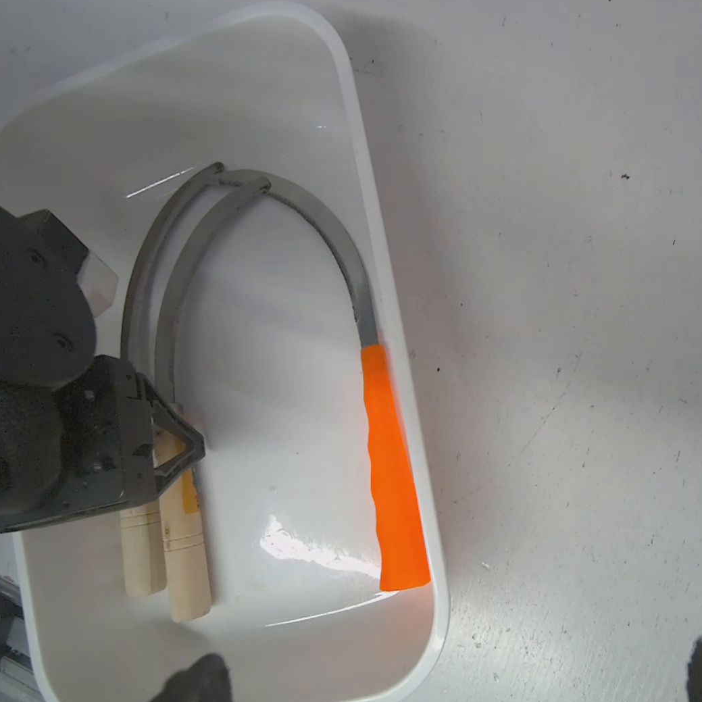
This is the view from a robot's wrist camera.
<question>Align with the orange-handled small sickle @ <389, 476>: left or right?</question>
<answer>Left, as far as I can tell.</answer>
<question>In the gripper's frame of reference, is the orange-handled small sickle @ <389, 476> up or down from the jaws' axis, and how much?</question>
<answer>It's 7.3 cm down.</answer>
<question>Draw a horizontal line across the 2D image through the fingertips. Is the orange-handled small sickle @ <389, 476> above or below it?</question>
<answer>In the 2D image, the orange-handled small sickle @ <389, 476> is above the fingertips.</answer>
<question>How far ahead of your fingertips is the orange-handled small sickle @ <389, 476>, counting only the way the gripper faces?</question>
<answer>About 17.3 cm.</answer>
